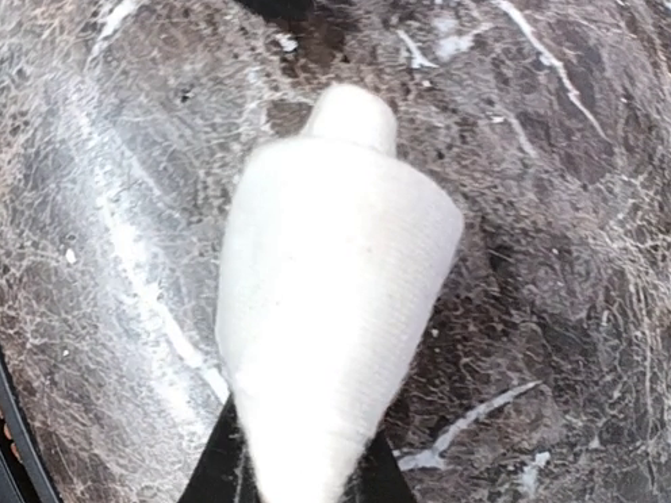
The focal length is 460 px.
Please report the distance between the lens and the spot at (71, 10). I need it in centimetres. 14.1 centimetres
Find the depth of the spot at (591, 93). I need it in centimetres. 15.9 centimetres
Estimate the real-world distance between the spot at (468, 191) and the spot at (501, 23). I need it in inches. 2.7 inches
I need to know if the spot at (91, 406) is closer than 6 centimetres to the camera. no
